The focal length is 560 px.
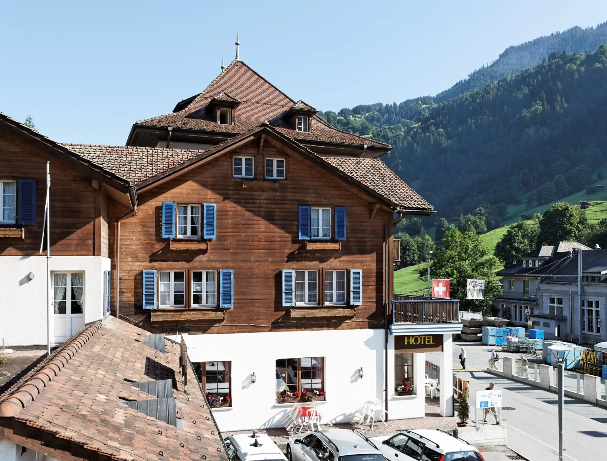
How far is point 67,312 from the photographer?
15055mm

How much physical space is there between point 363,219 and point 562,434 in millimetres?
10451

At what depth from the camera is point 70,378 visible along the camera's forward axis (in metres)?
8.43

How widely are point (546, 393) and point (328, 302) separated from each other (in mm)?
16293

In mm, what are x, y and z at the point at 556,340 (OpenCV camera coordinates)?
(22129, 9651, 49188)

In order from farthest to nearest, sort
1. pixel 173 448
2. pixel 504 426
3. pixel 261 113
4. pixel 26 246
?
pixel 261 113
pixel 504 426
pixel 26 246
pixel 173 448

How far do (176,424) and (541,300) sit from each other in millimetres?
61276

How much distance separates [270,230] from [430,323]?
24.4 feet

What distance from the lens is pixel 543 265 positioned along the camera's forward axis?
67.8 metres

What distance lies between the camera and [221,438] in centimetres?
914

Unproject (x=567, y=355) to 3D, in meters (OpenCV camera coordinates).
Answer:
(17.73, 8.37, 37.72)

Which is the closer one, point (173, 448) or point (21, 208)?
point (173, 448)

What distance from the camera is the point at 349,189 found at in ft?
72.7

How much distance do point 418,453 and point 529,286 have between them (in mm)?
57995

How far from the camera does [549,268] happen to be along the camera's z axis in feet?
212

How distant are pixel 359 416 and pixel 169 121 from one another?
51.3 ft

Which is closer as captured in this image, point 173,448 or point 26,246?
point 173,448

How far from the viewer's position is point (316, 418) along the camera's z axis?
817 inches

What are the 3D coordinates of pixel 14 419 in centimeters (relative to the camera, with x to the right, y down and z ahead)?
(-294, 193, 572)

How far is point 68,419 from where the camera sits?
256 inches

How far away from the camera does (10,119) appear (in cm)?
1408

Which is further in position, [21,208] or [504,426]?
[504,426]

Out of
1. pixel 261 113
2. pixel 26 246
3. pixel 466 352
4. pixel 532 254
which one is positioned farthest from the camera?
pixel 532 254
